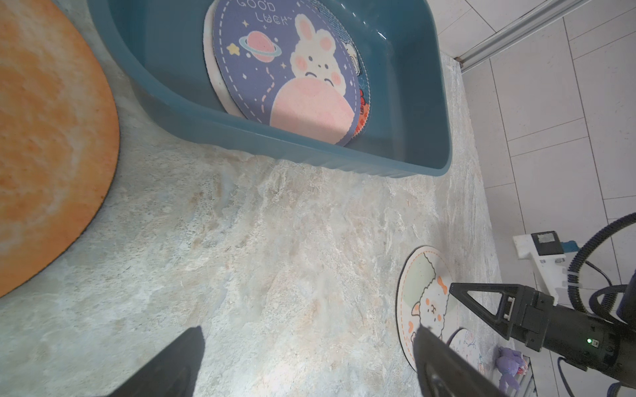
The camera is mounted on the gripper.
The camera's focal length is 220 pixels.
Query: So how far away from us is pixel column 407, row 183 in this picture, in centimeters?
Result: 34.4 centimeters
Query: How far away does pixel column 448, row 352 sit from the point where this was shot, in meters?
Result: 0.074 meters
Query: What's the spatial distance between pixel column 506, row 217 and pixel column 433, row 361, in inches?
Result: 26.1 inches
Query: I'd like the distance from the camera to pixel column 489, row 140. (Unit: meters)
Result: 0.572 meters
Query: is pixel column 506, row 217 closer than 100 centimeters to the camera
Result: yes
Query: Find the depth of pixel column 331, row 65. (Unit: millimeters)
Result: 259 millimeters
